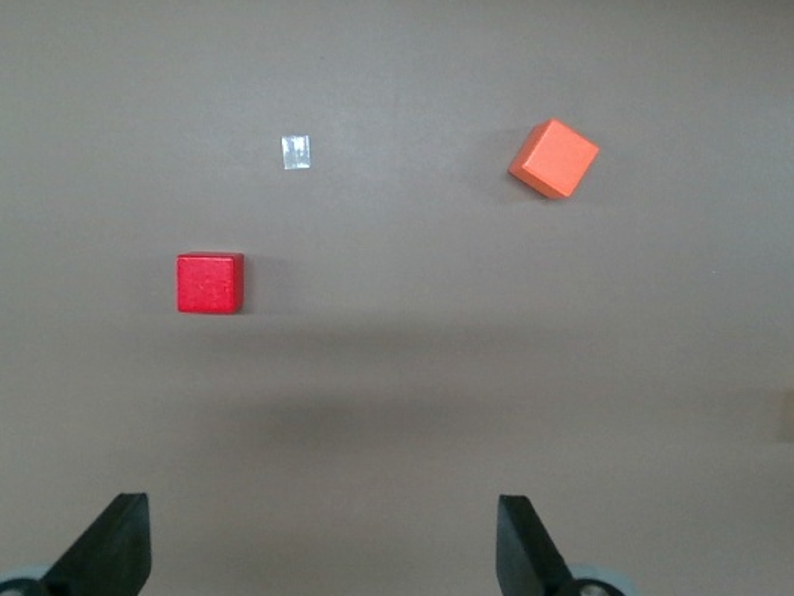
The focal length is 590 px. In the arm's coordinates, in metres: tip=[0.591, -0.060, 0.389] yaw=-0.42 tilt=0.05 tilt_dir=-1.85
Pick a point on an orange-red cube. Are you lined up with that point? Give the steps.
Orange-red cube: pixel (552, 160)
Spot straight below the gripper: (349, 292)
Gap right in the picture ~ 0.176 m
Gap up in the picture ~ 0.116 m
Picture right, in the arm's axes = (cos(yaw), sin(yaw)) = (cos(-0.42), sin(-0.42)) = (0.913, -0.408)
Picture up, in the arm's axes = (-sin(yaw), cos(yaw)) = (0.408, 0.913)
Move = gap right * picture right + gap up * picture up = 0.176 * (0.913, -0.408) + 0.116 * (0.408, 0.913) = (0.208, 0.034) m
New position = tip + move = (0.591, -0.060) + (0.208, 0.034) = (0.799, -0.026) m
Distance to move = sqrt(0.208**2 + 0.034**2) = 0.211 m
Lined up (within 0.02 m)? 0.211 >= 0.02, so no
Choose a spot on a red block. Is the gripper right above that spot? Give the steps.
Red block: pixel (208, 278)
Spot straight below the gripper: (349, 292)
Gap right in the picture ~ -0.118 m
Gap up in the picture ~ 0.022 m
Picture right, in the arm's axes = (cos(yaw), sin(yaw)) = (cos(-0.42), sin(-0.42)) = (0.913, -0.408)
Picture up, in the arm's axes = (-sin(yaw), cos(yaw)) = (0.408, 0.913)
Move = gap right * picture right + gap up * picture up = -0.118 * (0.913, -0.408) + 0.022 * (0.408, 0.913) = (-0.099, 0.068) m
New position = tip + move = (0.591, -0.060) + (-0.099, 0.068) = (0.492, 0.008) m
Distance to move = sqrt((-0.099)**2 + 0.068**2) = 0.120 m
Lined up (within 0.02 m)? 0.120 >= 0.02, so no
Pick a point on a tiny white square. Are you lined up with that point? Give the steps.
Tiny white square: pixel (299, 142)
Spot straight below the gripper: (349, 292)
Gap right in the picture ~ -0.042 m
Gap up in the picture ~ 0.139 m
Picture right, in the arm's axes = (cos(yaw), sin(yaw)) = (cos(-0.42), sin(-0.42)) = (0.913, -0.408)
Picture up, in the arm's axes = (-sin(yaw), cos(yaw)) = (0.408, 0.913)
Move = gap right * picture right + gap up * picture up = -0.042 * (0.913, -0.408) + 0.139 * (0.408, 0.913) = (0.018, 0.144) m
New position = tip + move = (0.591, -0.060) + (0.018, 0.144) = (0.609, 0.084) m
Distance to move = sqrt(0.018**2 + 0.144**2) = 0.145 m
Lined up (within 0.02 m)? 0.145 >= 0.02, so no
